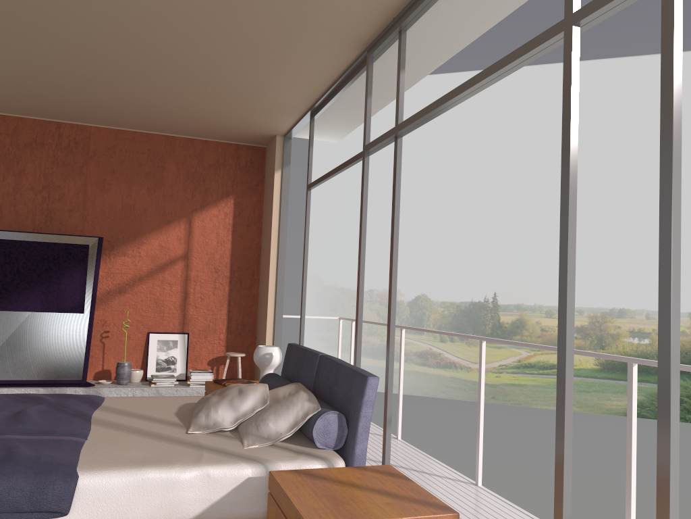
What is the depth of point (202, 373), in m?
6.718
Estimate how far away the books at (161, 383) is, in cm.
661.1
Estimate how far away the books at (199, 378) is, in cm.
672.2
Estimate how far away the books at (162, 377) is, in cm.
661.9
